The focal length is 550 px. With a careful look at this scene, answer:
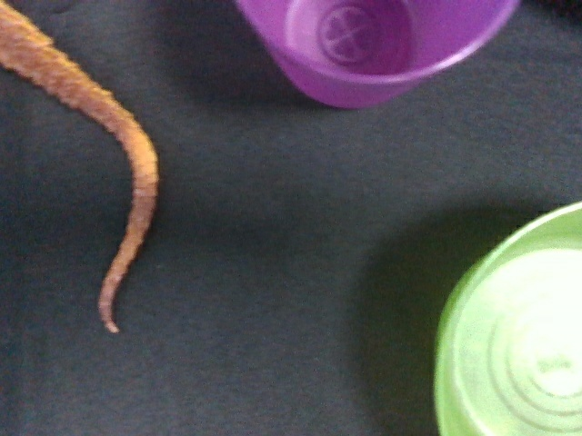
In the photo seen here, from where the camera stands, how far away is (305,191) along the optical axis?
0.22m

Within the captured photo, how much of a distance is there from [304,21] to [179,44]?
4.9cm

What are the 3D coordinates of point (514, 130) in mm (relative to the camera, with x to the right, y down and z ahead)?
(86, -34, 215)

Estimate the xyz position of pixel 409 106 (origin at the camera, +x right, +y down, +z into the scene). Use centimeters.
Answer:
(4.6, -4.4, 21.6)

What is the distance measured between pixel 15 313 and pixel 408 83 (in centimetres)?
17.5

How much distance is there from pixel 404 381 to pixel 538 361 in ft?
0.17

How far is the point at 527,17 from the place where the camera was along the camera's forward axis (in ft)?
0.70

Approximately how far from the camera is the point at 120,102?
0.22m

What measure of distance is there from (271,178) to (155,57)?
2.57 inches

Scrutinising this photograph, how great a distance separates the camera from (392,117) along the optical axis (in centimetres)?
21.6

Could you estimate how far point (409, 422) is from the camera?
0.713 feet

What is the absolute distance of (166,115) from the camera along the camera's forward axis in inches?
8.59

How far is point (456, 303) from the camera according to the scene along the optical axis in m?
0.18

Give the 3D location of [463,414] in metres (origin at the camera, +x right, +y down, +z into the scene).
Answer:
(0.065, 0.074, 0.211)

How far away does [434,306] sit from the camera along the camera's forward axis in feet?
0.71

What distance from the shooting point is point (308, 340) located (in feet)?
0.71

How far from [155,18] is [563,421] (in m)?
0.22

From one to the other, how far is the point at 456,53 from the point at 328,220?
0.10m
